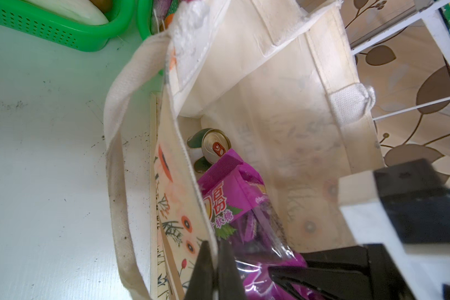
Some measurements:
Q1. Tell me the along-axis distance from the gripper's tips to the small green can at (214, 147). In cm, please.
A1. 19

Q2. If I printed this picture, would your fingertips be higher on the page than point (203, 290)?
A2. yes

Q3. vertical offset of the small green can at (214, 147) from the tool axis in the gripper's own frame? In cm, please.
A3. 4 down

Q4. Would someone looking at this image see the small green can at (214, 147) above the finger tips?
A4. yes

